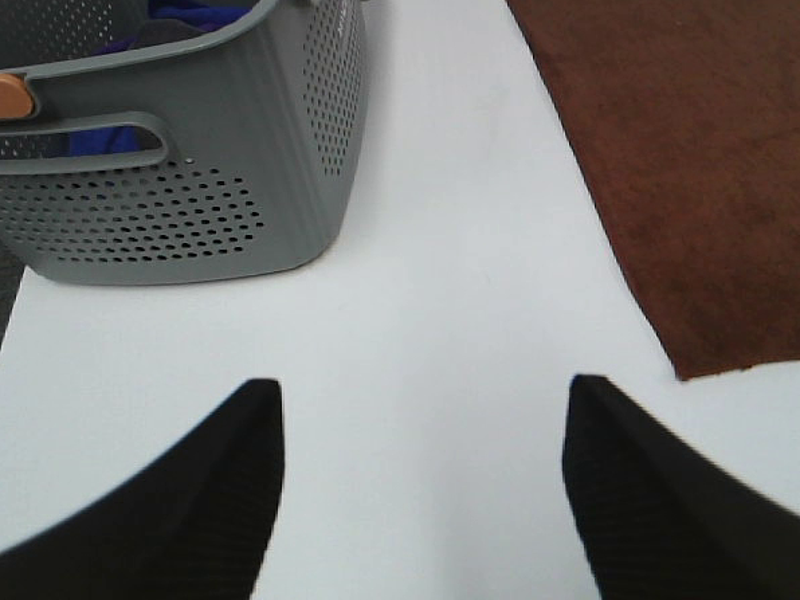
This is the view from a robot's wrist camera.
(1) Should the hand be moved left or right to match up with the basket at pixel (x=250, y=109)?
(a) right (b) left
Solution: b
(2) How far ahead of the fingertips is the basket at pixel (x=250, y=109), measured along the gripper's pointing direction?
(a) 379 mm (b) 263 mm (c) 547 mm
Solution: b
